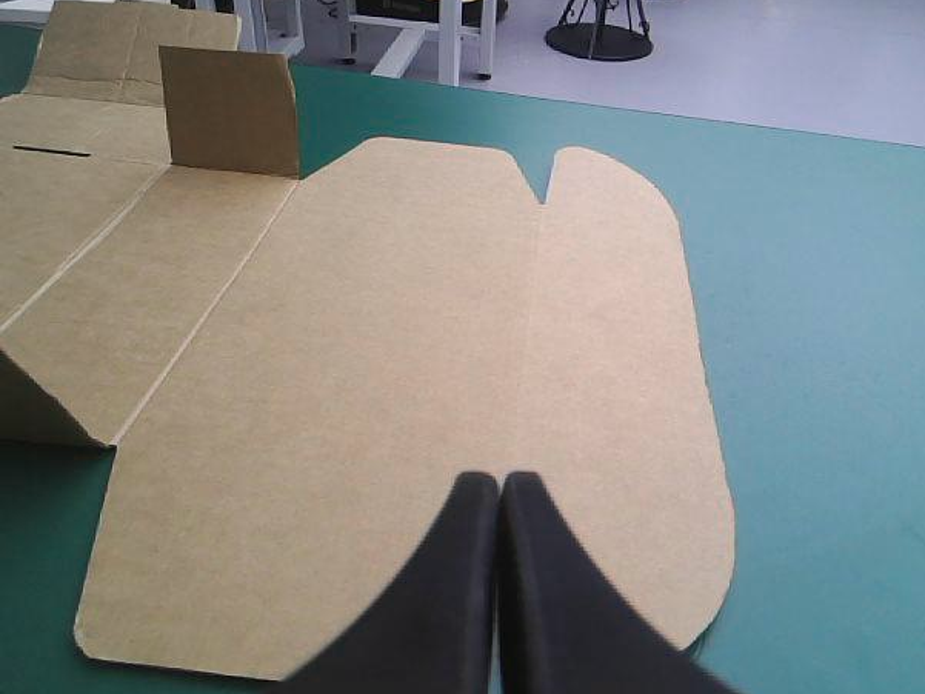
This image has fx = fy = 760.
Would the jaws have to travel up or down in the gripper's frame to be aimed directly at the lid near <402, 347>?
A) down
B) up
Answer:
A
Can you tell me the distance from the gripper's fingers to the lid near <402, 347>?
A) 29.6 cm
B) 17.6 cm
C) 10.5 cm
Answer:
A
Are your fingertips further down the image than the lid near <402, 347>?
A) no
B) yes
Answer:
B
